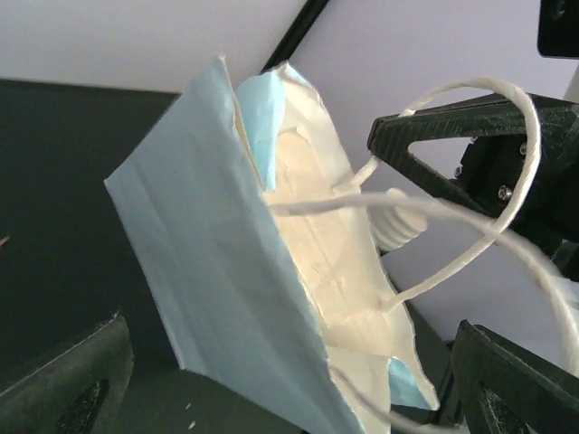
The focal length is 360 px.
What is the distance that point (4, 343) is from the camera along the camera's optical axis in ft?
0.969

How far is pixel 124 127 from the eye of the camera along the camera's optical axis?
0.541 meters

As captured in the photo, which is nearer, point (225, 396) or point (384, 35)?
point (225, 396)

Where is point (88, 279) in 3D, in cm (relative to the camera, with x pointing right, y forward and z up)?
(-21.2, 36.9, -6.4)

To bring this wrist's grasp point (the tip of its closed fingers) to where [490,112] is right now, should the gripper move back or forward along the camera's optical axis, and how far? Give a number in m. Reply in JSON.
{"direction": "forward", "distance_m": 0.054}

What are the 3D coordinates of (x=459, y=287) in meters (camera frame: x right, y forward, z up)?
(0.344, 0.721, -0.139)

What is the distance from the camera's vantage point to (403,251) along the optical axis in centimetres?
76.6

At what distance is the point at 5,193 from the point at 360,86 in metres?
0.638

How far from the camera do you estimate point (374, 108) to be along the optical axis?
73.9cm

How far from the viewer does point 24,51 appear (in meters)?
0.469

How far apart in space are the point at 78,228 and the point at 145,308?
0.391 ft

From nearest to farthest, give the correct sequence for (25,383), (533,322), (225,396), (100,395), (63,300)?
(25,383) < (100,395) < (63,300) < (225,396) < (533,322)

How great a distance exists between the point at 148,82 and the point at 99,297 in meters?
0.439

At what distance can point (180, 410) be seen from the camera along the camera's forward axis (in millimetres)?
344

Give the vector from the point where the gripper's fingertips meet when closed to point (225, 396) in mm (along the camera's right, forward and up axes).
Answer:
(-70, 283, -158)

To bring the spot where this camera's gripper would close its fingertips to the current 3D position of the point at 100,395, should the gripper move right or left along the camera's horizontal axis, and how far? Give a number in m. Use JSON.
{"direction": "left", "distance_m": 0.045}

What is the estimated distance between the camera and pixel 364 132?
0.763m

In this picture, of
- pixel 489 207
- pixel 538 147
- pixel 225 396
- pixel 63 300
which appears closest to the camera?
pixel 538 147

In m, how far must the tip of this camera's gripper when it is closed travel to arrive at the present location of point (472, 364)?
0.045

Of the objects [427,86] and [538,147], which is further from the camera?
[427,86]

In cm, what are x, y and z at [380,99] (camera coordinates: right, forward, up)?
(18.5, 73.1, 24.8)

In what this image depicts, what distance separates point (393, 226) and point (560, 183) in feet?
1.366

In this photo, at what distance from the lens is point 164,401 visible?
13.38 inches

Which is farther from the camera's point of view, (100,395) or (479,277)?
(479,277)

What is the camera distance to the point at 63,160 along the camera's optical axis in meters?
0.440

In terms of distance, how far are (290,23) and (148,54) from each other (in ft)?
1.078

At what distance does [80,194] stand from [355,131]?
1.803 feet
